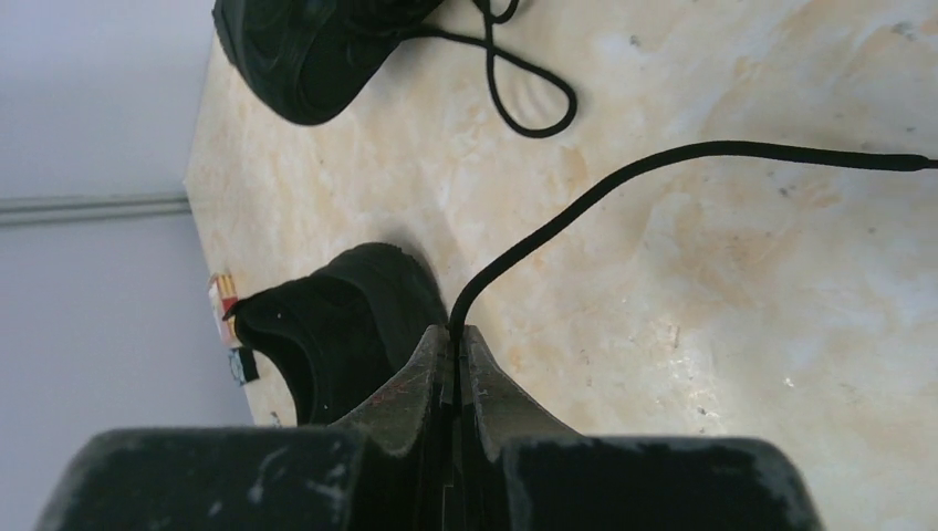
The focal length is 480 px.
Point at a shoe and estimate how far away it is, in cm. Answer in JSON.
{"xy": [336, 325], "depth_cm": 27.8}
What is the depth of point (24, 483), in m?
0.598
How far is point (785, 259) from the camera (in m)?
0.165
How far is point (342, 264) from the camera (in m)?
0.309
